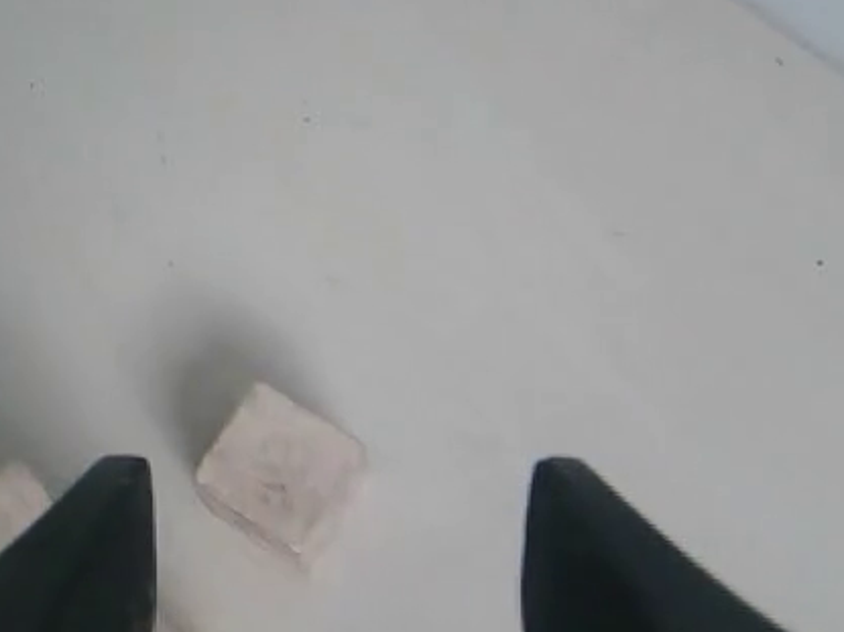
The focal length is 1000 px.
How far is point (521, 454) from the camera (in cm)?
34.0
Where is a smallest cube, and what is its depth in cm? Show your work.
Pixel: (279, 474)
Edges: (220, 436), (340, 511)
Apparent size = √((340 − 220)² + (511 − 436)²) = 142 px
Actual size ≈ 4.4 cm
Depth = focal length × actual size ÷ apparent size = 1000 × 4.4 ÷ 142 = 31.0 cm
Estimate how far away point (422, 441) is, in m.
0.343
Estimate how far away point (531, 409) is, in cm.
34.6
